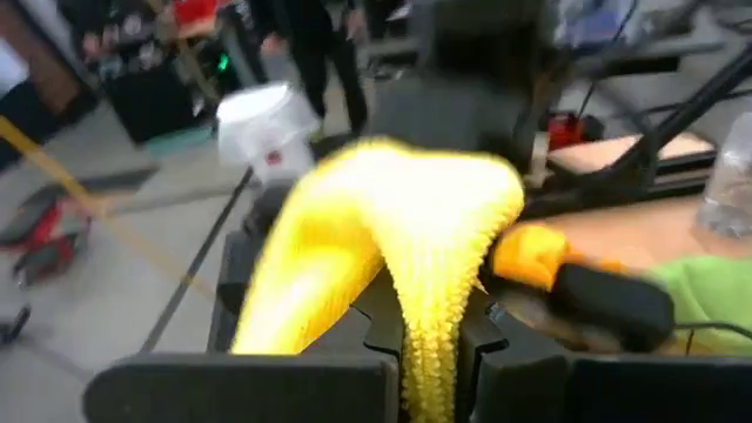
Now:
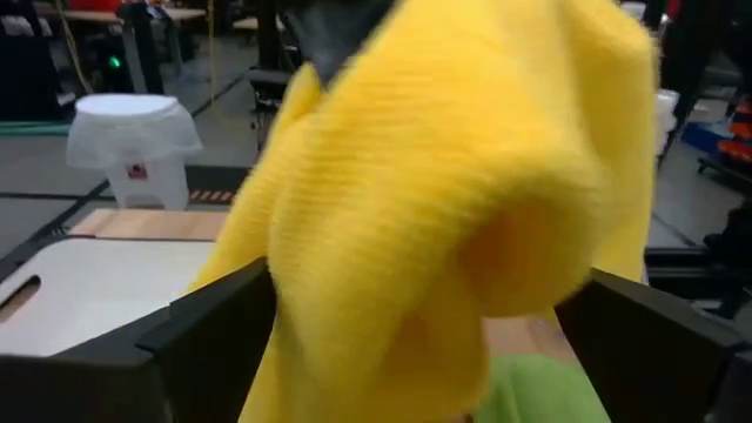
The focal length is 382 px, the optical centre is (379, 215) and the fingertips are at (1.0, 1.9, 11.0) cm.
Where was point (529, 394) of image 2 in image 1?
[704, 285]
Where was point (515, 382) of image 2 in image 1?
[689, 276]
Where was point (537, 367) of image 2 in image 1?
[708, 265]
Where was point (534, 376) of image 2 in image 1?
[706, 271]
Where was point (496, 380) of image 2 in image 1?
[670, 276]
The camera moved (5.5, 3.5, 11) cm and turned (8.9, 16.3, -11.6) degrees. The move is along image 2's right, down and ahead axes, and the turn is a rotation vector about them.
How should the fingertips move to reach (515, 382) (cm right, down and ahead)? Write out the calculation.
In image 1: (689, 276)
Lens distortion: small, but the parallax is too slight for a reliable depth
Depth by eye ~ 29.1 cm
Right of the camera ~ 10.5 cm
Down from the camera ~ 12.8 cm
Offset = (right, down, depth) - fingertips = (10.5, 12.8, 29.1) - (1.0, 1.9, 11.0) = (9.5, 10.9, 18.1) cm
Between the fingers? no
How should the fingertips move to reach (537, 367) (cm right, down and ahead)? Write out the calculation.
In image 1: (708, 265)
Lens distortion: small
Corrected for the turn = (708, 265) rotated by (-8.9, -16.3, 11.6) degrees = (543, 361)
Shift in x = 543 - 537 = 6 px, too small to triangulate
Depth by eye ~ 30.4 cm
Right of the camera ~ 12.7 cm
Down from the camera ~ 12.2 cm
Offset = (right, down, depth) - fingertips = (12.7, 12.2, 30.4) - (1.0, 1.9, 11.0) = (11.7, 10.3, 19.4) cm
Between the fingers? no
